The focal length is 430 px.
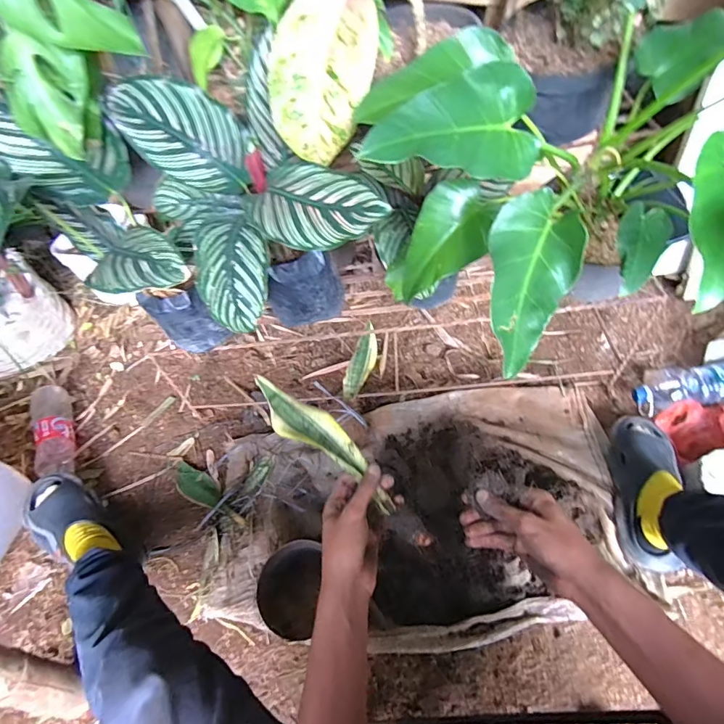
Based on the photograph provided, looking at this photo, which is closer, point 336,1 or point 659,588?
point 336,1

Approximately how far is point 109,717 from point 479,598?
56.9 cm

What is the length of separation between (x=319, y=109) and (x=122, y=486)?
0.95 m

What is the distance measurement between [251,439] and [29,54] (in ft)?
2.53

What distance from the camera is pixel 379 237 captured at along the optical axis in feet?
2.26

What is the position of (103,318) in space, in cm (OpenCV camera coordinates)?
(-85.9, -14.3, 141.8)

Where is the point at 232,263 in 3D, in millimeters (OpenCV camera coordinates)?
(-190, -144, 626)

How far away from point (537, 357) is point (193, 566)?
36.76 inches

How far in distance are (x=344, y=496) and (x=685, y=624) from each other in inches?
25.62

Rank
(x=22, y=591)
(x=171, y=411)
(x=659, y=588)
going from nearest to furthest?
1. (x=659, y=588)
2. (x=22, y=591)
3. (x=171, y=411)

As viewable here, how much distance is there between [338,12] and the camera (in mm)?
518

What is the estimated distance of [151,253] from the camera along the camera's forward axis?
0.63 m

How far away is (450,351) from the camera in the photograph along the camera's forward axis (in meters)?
1.14

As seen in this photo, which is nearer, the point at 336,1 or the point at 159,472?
the point at 336,1

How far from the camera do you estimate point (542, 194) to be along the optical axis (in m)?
0.46

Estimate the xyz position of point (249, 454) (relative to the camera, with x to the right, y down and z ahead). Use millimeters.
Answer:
(-265, 217, 1004)

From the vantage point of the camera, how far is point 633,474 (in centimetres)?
83.2

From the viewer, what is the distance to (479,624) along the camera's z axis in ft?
2.42

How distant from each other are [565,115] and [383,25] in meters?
0.35

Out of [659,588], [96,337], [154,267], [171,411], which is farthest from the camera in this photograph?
[96,337]

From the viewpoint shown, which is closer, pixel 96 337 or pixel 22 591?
pixel 22 591

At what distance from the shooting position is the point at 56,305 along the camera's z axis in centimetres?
134.3

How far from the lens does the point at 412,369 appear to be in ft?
3.69
